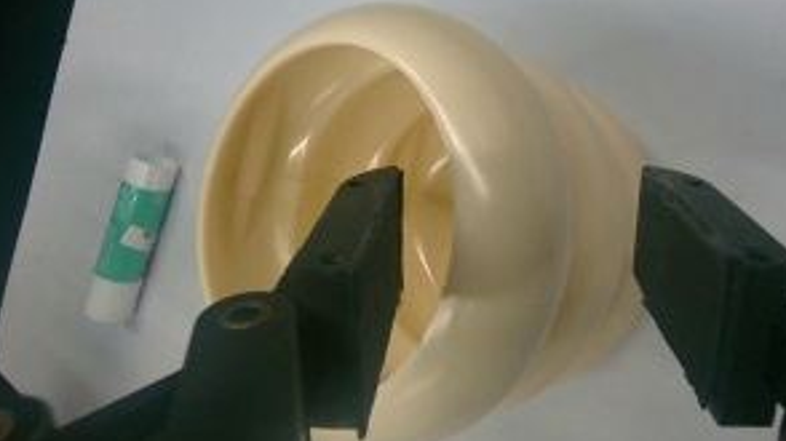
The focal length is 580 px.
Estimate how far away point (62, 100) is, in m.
0.42
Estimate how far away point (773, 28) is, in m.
0.17
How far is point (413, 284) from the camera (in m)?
0.20
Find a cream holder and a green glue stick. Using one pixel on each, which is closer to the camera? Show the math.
Cream holder: pixel (386, 89), depth ~ 15.9 cm
Green glue stick: pixel (151, 172), depth ~ 31.4 cm
Depths: 15.9 < 31.4
Closer: cream holder
